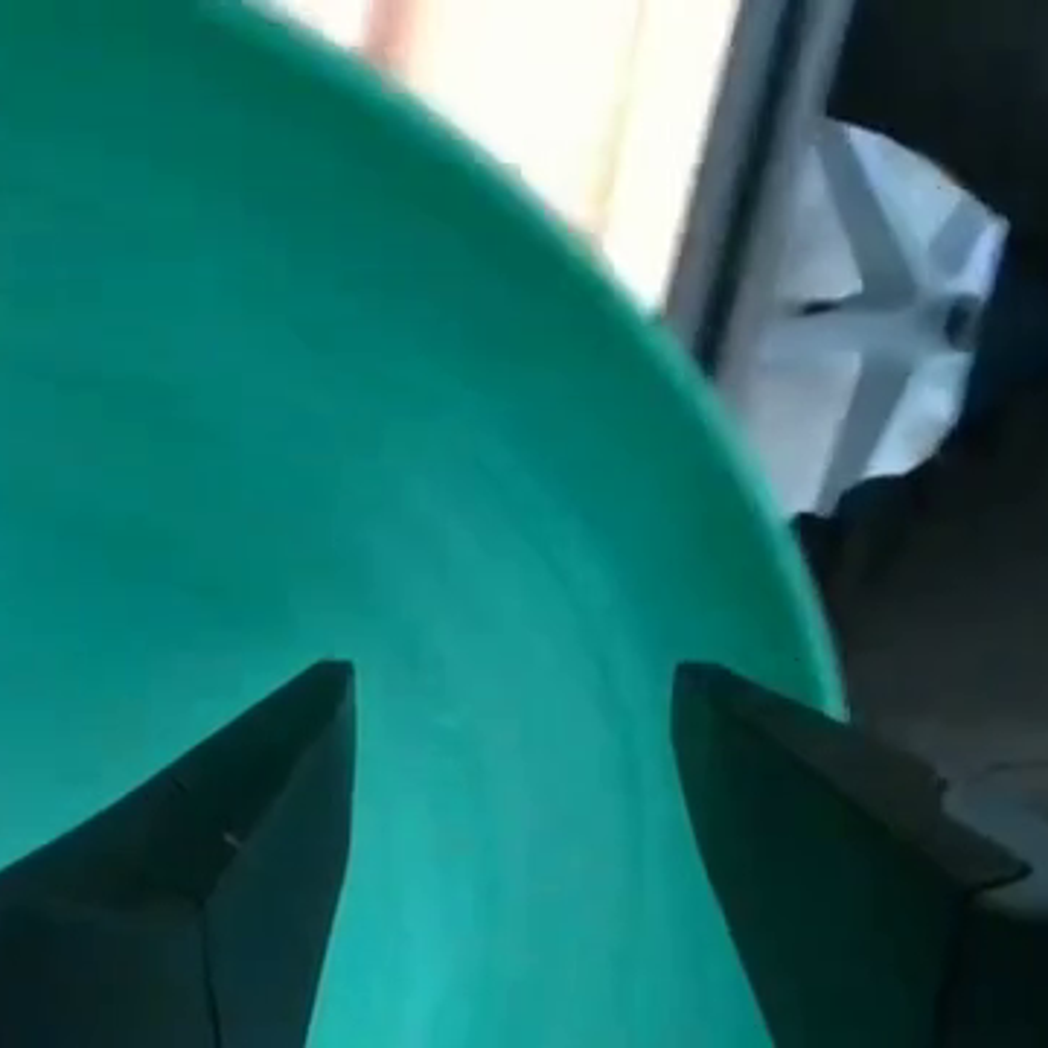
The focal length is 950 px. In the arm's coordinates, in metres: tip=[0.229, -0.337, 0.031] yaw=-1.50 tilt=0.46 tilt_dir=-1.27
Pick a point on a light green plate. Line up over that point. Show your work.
Light green plate: pixel (74, 388)
Where the gripper would land: (376, 592)
Error right in the picture ≈ -0.041 m
Error up in the picture ≈ 0.034 m
Picture right, in the arm's axes = (cos(yaw), sin(yaw)) = (cos(-1.50), sin(-1.50)) = (0.071, -0.997)
Picture up, in the arm's axes = (-sin(yaw), cos(yaw)) = (0.997, 0.071)
Move = error right × picture right + error up × picture up = -0.041 × (0.071, -0.997) + 0.034 × (0.997, 0.071) = (0.031, 0.043) m
New position = tip + move = (0.229, -0.337) + (0.031, 0.043) = (0.260, -0.294) m
Distance to move = √(0.031² + 0.043²) = 0.053 m
Lined up to begin with (within 0.02 m)? 0.053 ≥ 0.02, so no
